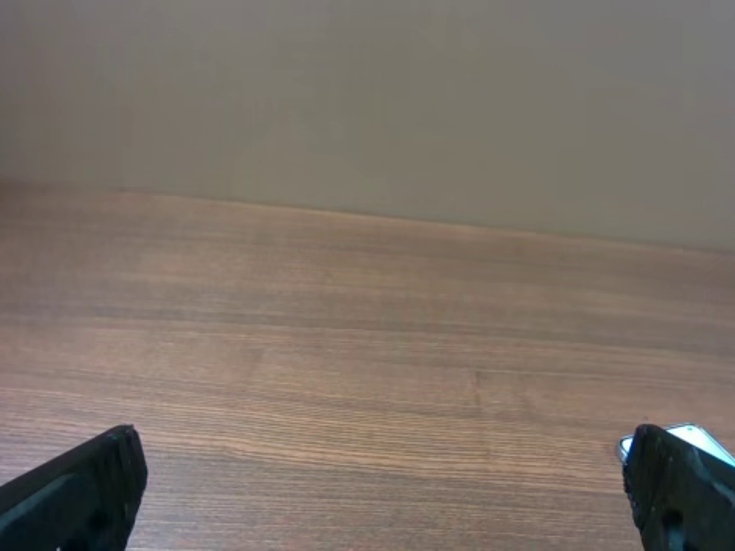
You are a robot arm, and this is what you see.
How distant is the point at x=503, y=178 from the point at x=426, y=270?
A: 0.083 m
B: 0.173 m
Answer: B
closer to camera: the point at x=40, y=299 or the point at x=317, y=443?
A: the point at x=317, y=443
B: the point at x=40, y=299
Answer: A
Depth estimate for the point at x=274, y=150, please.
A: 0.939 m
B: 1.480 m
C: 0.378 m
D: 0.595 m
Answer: D
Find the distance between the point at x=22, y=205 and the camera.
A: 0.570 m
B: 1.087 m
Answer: A
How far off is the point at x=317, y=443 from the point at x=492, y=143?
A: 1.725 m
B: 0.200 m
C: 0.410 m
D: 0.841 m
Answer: C
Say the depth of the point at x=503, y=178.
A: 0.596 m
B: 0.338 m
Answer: A
